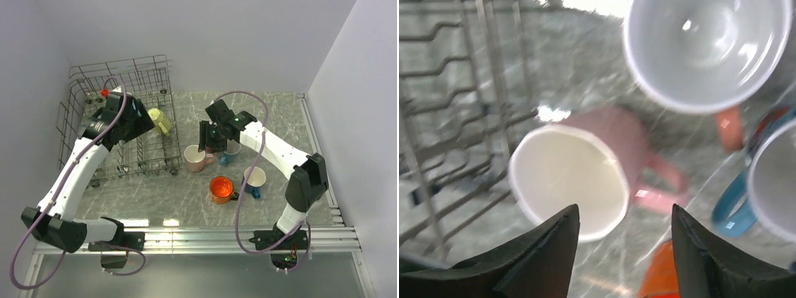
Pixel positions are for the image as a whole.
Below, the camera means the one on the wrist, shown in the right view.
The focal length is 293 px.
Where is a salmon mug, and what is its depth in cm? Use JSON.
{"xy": [706, 48], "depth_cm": 23.9}
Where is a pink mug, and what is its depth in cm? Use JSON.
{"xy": [573, 182], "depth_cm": 22.0}
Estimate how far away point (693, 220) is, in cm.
12.1
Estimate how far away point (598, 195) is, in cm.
21.4
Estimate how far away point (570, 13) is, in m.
0.25
